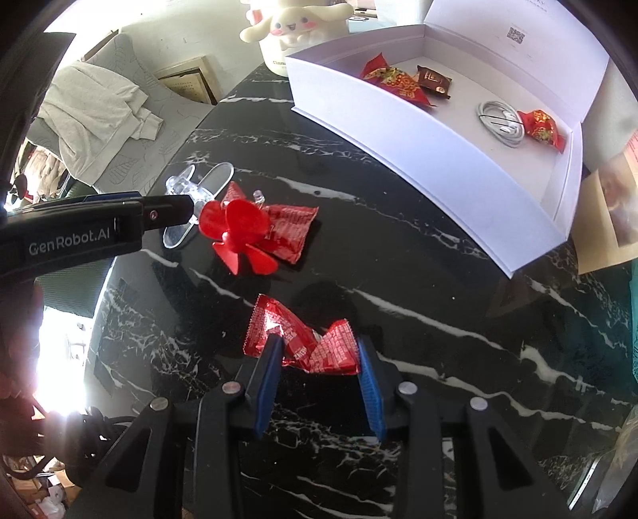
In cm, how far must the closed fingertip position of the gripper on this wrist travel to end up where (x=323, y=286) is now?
3.2

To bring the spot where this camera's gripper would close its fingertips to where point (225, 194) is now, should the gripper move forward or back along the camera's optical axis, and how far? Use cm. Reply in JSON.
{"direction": "forward", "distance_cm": 3.1}

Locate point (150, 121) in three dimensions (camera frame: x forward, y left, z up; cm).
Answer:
(50.2, 50.6, 46.8)

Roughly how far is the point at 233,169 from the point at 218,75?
728 millimetres

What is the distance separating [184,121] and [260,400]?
82.5cm

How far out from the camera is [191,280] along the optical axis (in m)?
0.147

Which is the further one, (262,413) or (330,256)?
(330,256)

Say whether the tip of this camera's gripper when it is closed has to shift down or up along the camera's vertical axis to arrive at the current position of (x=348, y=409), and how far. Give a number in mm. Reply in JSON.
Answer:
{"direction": "down", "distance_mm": 34}

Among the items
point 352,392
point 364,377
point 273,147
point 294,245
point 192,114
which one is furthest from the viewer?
point 192,114

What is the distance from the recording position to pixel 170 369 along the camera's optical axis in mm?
132

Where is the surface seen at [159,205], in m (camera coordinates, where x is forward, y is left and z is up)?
(0.107, 0.084, 0.037)

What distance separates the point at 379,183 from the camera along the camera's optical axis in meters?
0.151

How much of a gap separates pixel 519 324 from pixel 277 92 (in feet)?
0.938

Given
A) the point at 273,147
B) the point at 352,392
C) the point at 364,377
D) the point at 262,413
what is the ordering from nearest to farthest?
1. the point at 262,413
2. the point at 364,377
3. the point at 352,392
4. the point at 273,147

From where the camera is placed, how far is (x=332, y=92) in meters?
0.131

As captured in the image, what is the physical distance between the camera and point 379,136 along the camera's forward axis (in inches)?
5.36

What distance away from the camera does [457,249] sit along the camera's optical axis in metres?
0.133

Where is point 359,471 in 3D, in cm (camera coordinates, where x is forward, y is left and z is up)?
(10.4, -2.4, -11.0)

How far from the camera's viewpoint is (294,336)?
0.121m

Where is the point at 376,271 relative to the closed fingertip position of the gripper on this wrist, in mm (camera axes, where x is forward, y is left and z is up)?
(6, -32, 39)

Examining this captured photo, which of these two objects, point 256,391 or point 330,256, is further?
point 330,256

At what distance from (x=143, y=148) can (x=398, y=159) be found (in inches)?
29.48

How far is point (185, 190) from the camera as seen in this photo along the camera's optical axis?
146 mm

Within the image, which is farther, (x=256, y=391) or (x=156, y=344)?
(x=156, y=344)

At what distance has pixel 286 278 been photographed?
14.0cm

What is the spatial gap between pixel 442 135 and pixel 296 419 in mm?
168

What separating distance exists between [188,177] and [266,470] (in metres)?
0.219
